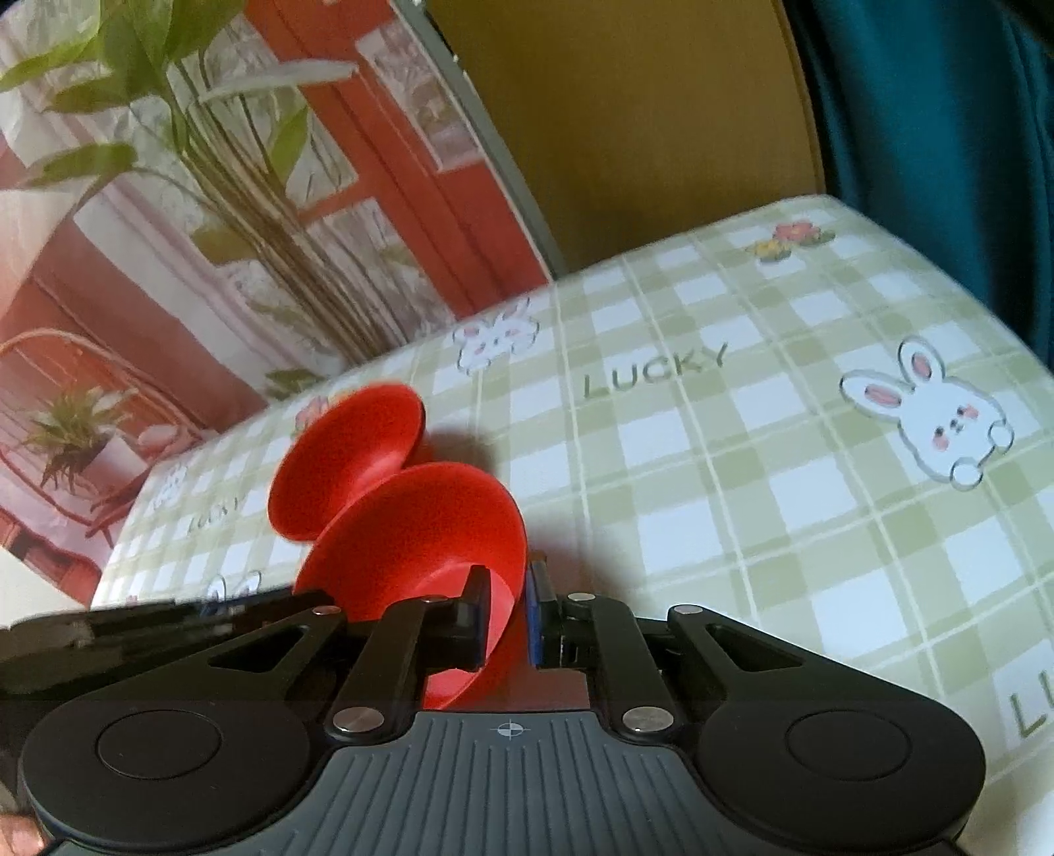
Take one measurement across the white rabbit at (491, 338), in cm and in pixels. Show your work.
Actual size ~ 6.7 cm
Opposite edges: (460, 352), (534, 320)
Apparent size = sqrt((534 - 460)**2 + (352 - 320)**2) = 81 px
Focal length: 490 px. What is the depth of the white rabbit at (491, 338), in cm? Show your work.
Depth = focal length * actual size / apparent size = 490 * 6.7 / 81 = 40.5 cm
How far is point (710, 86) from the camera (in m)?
0.319
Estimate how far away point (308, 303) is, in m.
0.484
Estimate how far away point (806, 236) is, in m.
0.309
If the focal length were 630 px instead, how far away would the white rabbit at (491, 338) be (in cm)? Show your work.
Depth = focal length * actual size / apparent size = 630 * 6.7 / 81 = 52.1 cm
